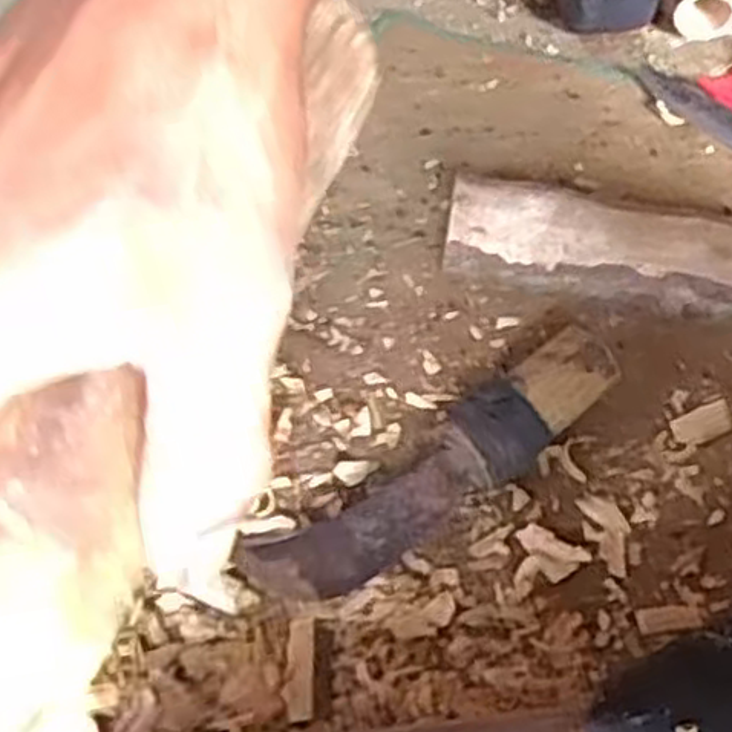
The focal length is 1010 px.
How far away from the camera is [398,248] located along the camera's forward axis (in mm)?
702

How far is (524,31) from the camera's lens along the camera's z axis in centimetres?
87.6

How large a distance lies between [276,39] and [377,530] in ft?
1.267

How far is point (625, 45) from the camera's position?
0.869m

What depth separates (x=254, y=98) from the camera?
0.197 m

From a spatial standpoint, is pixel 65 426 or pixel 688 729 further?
pixel 688 729

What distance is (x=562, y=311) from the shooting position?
2.183ft

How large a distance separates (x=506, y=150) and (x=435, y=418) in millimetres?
262

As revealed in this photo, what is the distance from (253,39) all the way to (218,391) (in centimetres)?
7.0

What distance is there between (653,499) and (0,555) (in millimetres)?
449

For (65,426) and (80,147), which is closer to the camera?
(80,147)

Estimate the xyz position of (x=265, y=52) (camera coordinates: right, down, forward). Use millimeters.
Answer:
(-20, -62, 198)

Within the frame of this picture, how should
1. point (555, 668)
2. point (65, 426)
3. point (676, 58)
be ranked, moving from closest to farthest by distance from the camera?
point (65, 426) < point (555, 668) < point (676, 58)

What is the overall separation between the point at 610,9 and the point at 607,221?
0.323 m

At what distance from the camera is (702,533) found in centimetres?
56.9

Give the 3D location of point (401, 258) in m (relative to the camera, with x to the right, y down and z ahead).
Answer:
(0.026, -0.075, 0.697)

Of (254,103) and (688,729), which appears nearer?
(254,103)

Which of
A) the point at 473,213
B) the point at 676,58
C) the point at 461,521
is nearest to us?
the point at 461,521

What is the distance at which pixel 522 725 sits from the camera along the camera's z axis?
44.2 centimetres

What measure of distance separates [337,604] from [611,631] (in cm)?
13.9

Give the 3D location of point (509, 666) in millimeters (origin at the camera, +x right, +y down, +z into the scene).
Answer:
(72, 144, 520)

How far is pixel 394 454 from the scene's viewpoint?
1.959ft

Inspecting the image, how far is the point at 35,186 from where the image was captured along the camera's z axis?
0.186 metres
